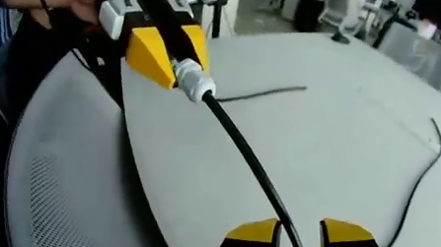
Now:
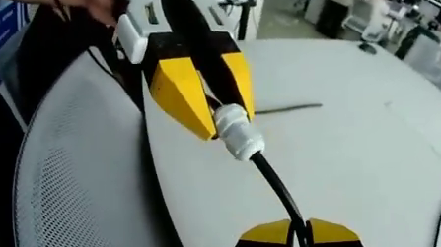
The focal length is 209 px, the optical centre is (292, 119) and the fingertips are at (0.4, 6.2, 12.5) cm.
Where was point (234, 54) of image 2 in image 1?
[191, 26]
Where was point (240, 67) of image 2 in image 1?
[196, 34]
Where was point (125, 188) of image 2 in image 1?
[109, 184]
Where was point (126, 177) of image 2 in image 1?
[109, 172]
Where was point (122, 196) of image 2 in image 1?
[107, 192]
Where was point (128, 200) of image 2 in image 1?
[112, 196]
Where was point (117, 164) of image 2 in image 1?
[100, 158]
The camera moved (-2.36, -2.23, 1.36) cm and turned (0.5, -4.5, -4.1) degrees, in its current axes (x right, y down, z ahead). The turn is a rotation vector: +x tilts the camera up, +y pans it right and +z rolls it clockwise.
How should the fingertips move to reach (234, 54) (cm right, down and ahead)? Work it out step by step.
Match in image 1: (191, 26)
Lens distortion: too large to triangulate
Depth by eye ≈ 13.3 cm
Right of the camera ≈ -3.9 cm
Down from the camera ≈ -4.4 cm
Offset = (right, down, depth) − fingertips = (-3.9, -4.4, 13.3) − (0.4, 6.2, 12.5) = (-4.3, -10.6, 0.8) cm
Between the fingers? no
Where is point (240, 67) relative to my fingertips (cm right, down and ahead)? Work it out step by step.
Match in image 1: (196, 34)
Lens distortion: too large to triangulate
Depth by eye ≈ 13.1 cm
Right of the camera ≈ -3.4 cm
Down from the camera ≈ -3.4 cm
Offset = (right, down, depth) − fingertips = (-3.4, -3.4, 13.1) − (0.4, 6.2, 12.5) = (-3.8, -9.6, 0.6) cm
Between the fingers? no
